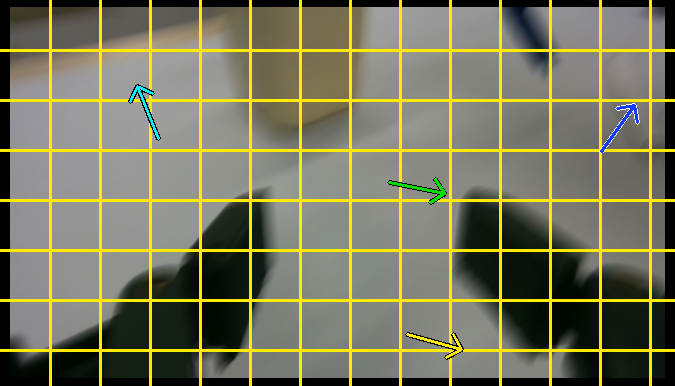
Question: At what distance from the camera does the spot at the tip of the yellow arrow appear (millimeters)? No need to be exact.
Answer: Maybe 155 millimeters.

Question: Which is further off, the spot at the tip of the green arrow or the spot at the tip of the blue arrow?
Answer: The spot at the tip of the blue arrow is deeper.

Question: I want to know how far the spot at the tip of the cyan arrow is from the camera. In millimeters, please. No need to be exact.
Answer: 302 millimeters from the camera.

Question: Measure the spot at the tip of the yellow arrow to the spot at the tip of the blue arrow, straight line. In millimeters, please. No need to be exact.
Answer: My estimate is 275 millimeters.

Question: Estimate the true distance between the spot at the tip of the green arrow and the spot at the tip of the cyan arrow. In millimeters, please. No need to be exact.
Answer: That's roughly 282 millimeters.

